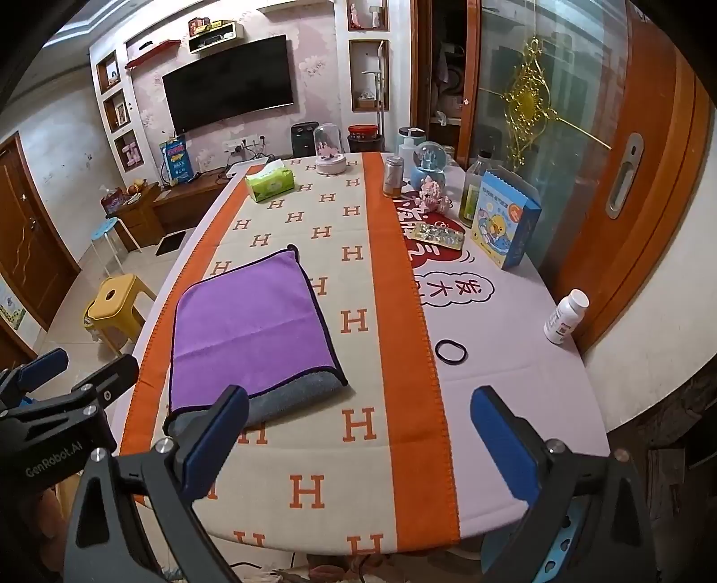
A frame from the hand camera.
**Give me the depth of pixel (170, 172).**
roughly 73.1 inches

**What depth does the camera see pixel (369, 167) at?**
roughly 34.2 inches

**What's the depth to pixel (136, 387)?**
roughly 14.6 inches

**What's the camera depth reading for pixel (378, 468)?**
roughly 12.1 inches

**Distance from camera: which is greater, pixel (331, 531) or pixel (345, 287)?**
pixel (345, 287)

**What distance separates pixel (377, 178) from the camera?**
roughly 31.7 inches

